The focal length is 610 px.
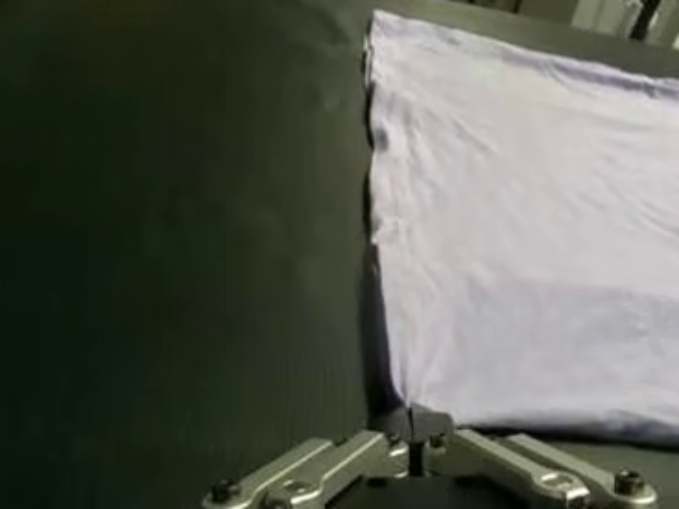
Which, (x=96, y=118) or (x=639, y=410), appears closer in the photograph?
(x=639, y=410)

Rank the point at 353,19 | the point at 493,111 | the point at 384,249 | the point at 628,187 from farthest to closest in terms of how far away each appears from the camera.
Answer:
the point at 353,19 > the point at 493,111 > the point at 628,187 > the point at 384,249

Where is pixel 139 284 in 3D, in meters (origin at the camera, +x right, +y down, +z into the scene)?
(-0.085, 0.013, 0.264)

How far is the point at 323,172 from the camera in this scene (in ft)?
1.147

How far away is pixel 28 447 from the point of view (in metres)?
0.203

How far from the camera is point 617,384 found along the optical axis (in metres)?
0.257

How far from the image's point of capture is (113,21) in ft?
1.471

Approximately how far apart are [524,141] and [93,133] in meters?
0.272

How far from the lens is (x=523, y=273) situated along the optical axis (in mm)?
304

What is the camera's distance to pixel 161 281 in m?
0.268

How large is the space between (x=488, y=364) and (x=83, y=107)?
26.7 centimetres

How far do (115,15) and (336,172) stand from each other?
0.751 feet

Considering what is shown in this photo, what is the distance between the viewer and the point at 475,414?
0.832 ft

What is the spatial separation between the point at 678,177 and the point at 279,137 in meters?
0.281

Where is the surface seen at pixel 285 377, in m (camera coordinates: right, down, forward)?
(-0.021, 0.048, 0.240)

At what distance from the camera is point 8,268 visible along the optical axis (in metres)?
0.260

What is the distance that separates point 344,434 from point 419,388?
0.041 metres

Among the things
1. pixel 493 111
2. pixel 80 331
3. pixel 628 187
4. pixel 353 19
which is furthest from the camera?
pixel 353 19

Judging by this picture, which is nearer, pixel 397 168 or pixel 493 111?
pixel 397 168

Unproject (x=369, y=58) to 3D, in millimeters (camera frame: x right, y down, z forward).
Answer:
(24, -150, 471)

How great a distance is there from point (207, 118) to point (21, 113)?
0.324 feet

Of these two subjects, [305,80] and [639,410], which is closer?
[639,410]

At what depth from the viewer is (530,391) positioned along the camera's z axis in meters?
0.248
